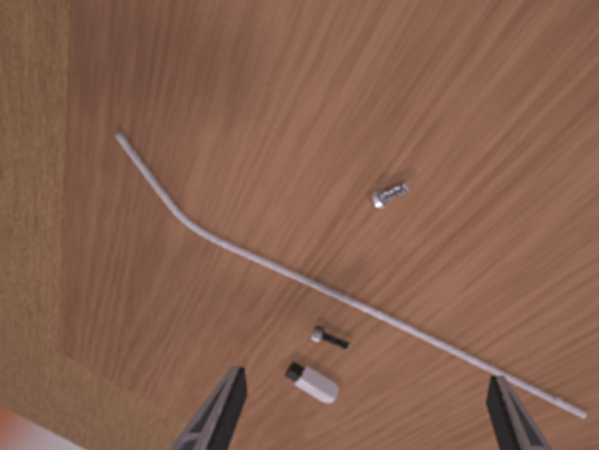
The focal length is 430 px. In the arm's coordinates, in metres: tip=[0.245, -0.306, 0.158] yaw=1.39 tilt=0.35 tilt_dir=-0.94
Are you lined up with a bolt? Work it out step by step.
Bolt: pixel (390, 194)
Going straight down, the gripper lands at: (430, 182)
Offset right in the image ~ -0.021 m
Offset up in the image ~ -0.008 m
Image right, in the arm's axes = (cos(yaw), sin(yaw)) = (cos(1.39), sin(1.39)) = (0.180, 0.984)
Image up, in the arm's axes = (-sin(yaw), cos(yaw)) = (-0.984, 0.180)
Move = offset right * image right + offset up * image up = -0.021 * (0.180, 0.984) + (-0.008) * (-0.984, 0.180) = (0.004, -0.022) m
New position = tip + move = (0.245, -0.306) + (0.004, -0.022) = (0.249, -0.328) m
Length of the move = sqrt(0.004**2 + (-0.022)**2) = 0.022 m
Lined up (within 0.02 m)? 0.022 >= 0.02, so no
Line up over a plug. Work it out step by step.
Plug: pixel (312, 382)
Going straight down, the gripper lands at: (430, 182)
Offset right in the image ~ -0.081 m
Offset up in the image ~ -0.221 m
Image right, in the arm's axes = (cos(yaw), sin(yaw)) = (cos(1.39), sin(1.39)) = (0.180, 0.984)
Image up, in the arm's axes = (-sin(yaw), cos(yaw)) = (-0.984, 0.180)
Move = offset right * image right + offset up * image up = -0.081 * (0.180, 0.984) + (-0.221) * (-0.984, 0.180) = (0.203, -0.119) m
New position = tip + move = (0.245, -0.306) + (0.203, -0.119) = (0.448, -0.425) m
Length of the move = sqrt(0.203**2 + (-0.119)**2) = 0.235 m
Lined up before the move (within 0.02 m)? 0.235 >= 0.02, so no
